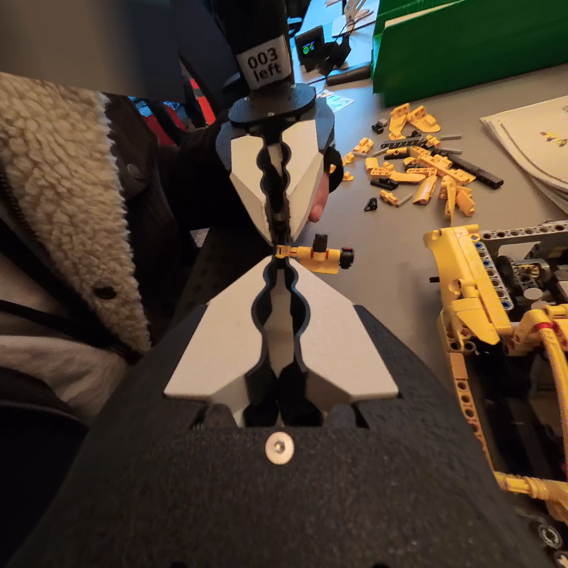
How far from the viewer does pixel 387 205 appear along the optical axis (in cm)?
28.0

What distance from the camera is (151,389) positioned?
0.065 meters

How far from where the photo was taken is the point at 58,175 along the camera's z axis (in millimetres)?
129

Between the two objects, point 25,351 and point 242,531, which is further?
point 25,351

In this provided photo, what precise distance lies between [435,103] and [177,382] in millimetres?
504

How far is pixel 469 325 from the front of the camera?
0.142 meters

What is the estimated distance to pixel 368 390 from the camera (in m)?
0.064

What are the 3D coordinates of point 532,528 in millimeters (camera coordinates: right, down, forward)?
(116, 114, 112)

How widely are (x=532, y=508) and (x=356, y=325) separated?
15.3cm

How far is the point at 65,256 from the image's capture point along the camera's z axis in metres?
0.150

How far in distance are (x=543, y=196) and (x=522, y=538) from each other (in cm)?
30.4

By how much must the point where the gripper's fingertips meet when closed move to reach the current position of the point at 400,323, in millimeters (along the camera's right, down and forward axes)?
(99, 48, 48)

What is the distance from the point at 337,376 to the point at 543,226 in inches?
7.95

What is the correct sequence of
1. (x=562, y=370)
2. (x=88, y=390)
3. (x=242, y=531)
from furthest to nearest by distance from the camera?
(x=88, y=390)
(x=562, y=370)
(x=242, y=531)

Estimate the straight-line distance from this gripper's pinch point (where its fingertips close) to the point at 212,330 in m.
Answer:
0.079

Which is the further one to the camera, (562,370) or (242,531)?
(562,370)

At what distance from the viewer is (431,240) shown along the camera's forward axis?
191 mm

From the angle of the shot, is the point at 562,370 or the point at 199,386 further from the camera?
the point at 562,370

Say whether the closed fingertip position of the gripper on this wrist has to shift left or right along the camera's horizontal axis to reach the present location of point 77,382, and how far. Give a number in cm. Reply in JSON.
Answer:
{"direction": "left", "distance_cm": 15.4}

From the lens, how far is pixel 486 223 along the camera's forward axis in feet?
0.748

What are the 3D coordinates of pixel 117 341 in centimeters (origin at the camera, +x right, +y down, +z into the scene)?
(-15.0, 5.2, 21.4)

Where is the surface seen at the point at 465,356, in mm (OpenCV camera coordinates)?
(131, 52, 172)

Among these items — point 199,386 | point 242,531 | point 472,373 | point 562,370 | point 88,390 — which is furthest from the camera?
point 88,390

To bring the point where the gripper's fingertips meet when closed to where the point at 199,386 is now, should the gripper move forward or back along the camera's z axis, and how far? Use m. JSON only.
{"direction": "back", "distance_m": 0.087}

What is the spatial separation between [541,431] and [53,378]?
11.80 inches

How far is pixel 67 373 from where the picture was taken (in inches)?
6.71

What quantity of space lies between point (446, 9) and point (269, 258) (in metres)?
0.424
